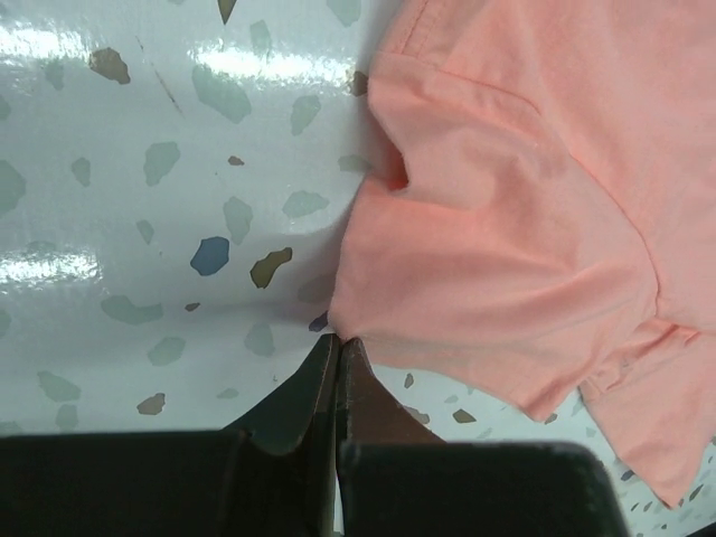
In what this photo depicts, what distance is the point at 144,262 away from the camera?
149 millimetres

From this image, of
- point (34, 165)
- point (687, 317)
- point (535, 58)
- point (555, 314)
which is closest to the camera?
point (34, 165)

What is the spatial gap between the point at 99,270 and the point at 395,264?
105mm

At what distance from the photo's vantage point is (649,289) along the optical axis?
0.247m

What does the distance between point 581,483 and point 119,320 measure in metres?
0.159

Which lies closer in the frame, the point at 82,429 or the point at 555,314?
the point at 82,429

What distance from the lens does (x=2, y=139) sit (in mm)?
123

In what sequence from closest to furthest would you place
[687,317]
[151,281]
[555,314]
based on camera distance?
[151,281] → [555,314] → [687,317]

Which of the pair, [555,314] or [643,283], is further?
[643,283]

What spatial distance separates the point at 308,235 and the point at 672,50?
0.636 ft

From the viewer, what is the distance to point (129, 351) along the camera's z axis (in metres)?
0.157

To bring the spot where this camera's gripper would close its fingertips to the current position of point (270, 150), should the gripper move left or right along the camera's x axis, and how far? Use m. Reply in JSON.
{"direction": "left", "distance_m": 0.025}

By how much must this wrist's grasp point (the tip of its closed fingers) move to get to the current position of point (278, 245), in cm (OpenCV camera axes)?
(-2.5, -3.4, 1.7)

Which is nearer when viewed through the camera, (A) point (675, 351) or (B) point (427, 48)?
(B) point (427, 48)

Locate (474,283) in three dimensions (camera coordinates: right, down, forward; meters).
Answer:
(0.046, 0.005, 0.184)

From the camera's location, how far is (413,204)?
0.175 metres

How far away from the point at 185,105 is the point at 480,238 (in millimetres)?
123

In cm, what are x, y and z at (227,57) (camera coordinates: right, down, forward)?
(-4.4, -6.8, 13.8)

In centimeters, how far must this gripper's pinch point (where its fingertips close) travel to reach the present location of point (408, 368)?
7.4

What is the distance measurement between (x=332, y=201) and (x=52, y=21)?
9.8cm

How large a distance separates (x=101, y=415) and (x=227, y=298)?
6.4 cm

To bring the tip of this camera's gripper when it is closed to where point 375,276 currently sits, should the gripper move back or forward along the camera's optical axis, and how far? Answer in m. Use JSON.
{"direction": "forward", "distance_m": 0.023}

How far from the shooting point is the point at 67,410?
0.156 m

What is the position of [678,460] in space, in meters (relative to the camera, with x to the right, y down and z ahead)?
(0.246, 0.148, 0.339)

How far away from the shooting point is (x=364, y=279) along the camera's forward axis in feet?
0.555

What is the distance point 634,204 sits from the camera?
0.738ft

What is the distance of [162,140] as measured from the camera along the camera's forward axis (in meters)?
0.139
